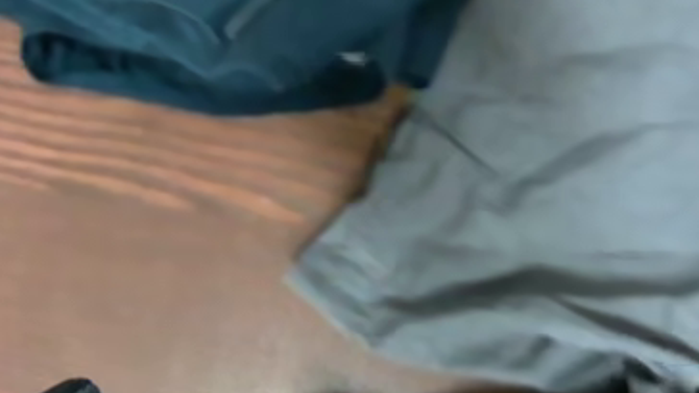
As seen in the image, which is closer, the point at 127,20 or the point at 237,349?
the point at 127,20

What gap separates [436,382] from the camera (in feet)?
1.04

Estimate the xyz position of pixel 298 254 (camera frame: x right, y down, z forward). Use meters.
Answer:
(-0.026, 0.030, 0.333)

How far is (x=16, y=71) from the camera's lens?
1.176 feet

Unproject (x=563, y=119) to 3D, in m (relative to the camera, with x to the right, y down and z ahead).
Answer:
(0.121, -0.043, 0.341)

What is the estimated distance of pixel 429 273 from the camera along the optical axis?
0.33 meters

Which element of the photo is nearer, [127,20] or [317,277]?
[127,20]

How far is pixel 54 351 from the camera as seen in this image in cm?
32.9

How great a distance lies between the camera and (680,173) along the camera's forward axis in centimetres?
33.3

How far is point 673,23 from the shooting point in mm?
350

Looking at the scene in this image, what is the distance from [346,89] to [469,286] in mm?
121

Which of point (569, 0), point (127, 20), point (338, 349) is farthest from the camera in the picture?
point (569, 0)

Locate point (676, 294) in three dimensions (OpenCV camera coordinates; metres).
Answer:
(0.176, 0.053, 0.320)

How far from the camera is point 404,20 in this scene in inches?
11.43

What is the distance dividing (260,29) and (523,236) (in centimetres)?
17.1

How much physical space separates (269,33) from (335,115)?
7.7 centimetres

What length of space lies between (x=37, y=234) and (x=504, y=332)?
25.0cm

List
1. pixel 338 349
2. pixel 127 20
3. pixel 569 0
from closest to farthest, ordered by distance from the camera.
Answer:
pixel 127 20 < pixel 338 349 < pixel 569 0

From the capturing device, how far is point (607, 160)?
1.102 feet

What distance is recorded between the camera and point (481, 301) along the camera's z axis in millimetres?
324

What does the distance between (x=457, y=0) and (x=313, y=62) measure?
97 mm

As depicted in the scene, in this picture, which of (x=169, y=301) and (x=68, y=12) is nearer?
(x=68, y=12)

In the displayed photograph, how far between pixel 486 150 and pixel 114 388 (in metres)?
0.23
